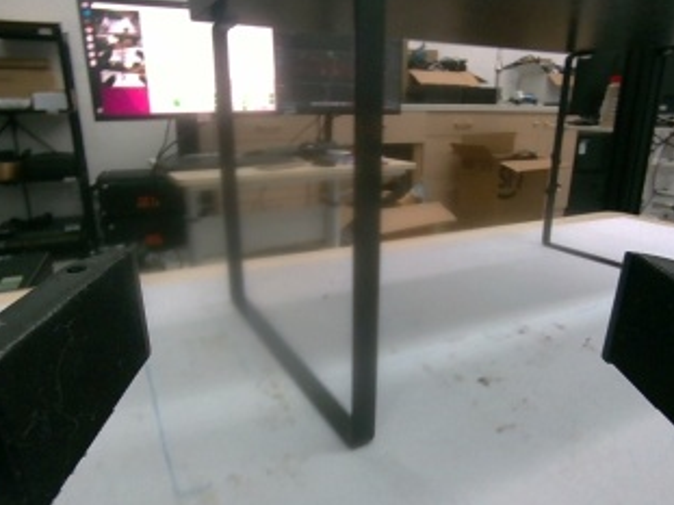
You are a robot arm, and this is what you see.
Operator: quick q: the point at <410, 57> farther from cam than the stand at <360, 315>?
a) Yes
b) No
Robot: a
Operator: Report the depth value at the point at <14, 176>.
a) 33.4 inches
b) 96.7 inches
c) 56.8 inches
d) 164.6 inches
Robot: b
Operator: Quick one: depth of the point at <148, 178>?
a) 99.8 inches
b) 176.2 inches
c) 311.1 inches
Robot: a
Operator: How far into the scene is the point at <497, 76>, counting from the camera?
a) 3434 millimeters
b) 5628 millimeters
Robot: a
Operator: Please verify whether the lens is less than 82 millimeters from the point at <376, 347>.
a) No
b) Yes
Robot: a
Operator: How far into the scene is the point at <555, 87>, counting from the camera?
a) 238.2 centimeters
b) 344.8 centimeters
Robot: b
